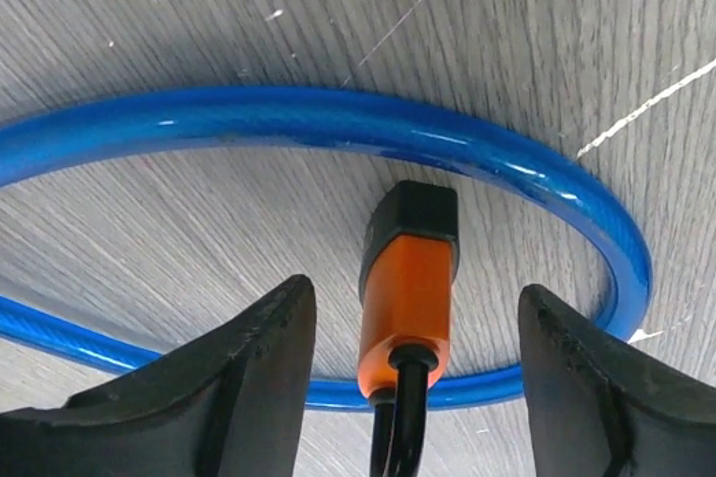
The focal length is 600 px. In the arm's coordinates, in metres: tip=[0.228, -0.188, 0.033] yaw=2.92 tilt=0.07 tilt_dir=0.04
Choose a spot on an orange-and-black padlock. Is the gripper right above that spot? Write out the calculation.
Orange-and-black padlock: pixel (412, 232)
Spot straight below the gripper: (412, 292)
Gap right in the image ≈ 0.000 m
Gap up in the image ≈ 0.015 m
Image right, in the arm's axes = (cos(yaw), sin(yaw)) = (cos(2.92), sin(2.92)) = (-0.976, 0.220)
Image up, in the arm's axes = (-sin(yaw), cos(yaw)) = (-0.220, -0.976)
Move = gap right · image right + gap up · image up = 0.000 · (-0.976, 0.220) + 0.015 · (-0.220, -0.976) = (-0.003, -0.015) m
Target = tip + move = (0.228, -0.188) + (-0.003, -0.015) = (0.225, -0.203) m
Length of the move = √((-0.003)² + (-0.015)²) = 0.015 m
Lined up (within 0.02 m)? 0.015 < 0.02, so yes
